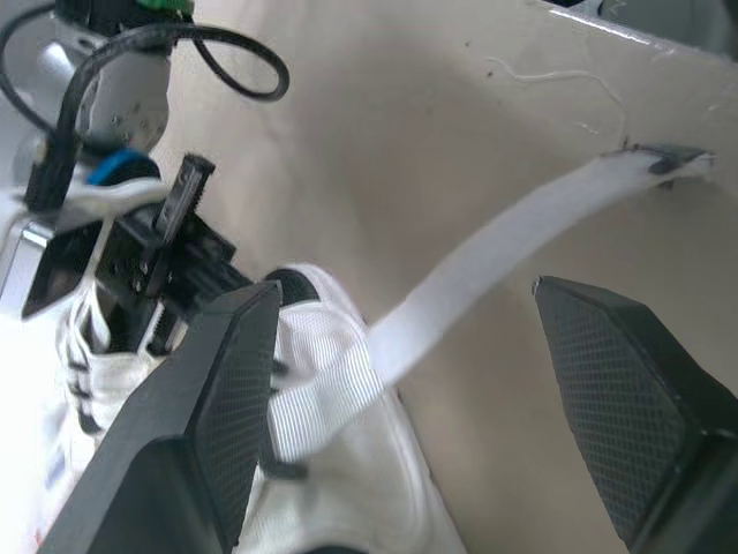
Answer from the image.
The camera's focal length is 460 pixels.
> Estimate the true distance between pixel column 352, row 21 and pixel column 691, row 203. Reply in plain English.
Taking depth into account, pixel column 352, row 21 and pixel column 691, row 203 are 0.208 meters apart.
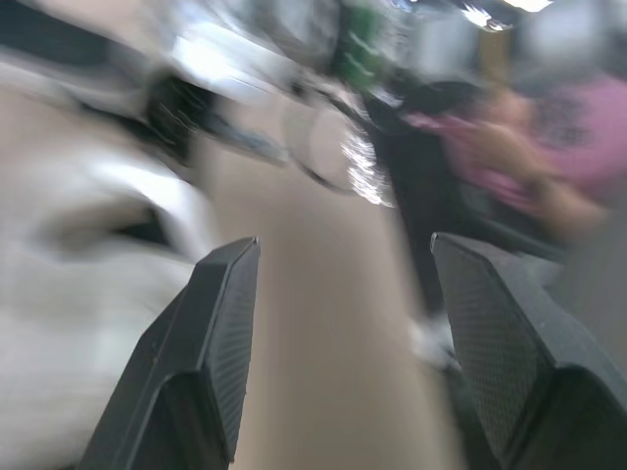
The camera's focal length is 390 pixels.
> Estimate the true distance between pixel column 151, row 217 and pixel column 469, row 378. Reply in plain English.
Taking depth into account, pixel column 151, row 217 and pixel column 469, row 378 are 0.213 meters apart.
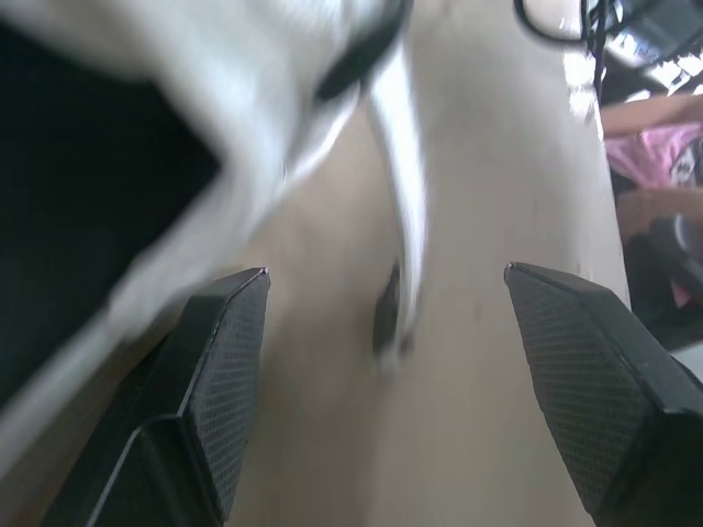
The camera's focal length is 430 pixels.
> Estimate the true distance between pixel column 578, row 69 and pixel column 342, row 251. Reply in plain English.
Taking depth into account, pixel column 578, row 69 and pixel column 342, row 251 are 0.271 meters apart.
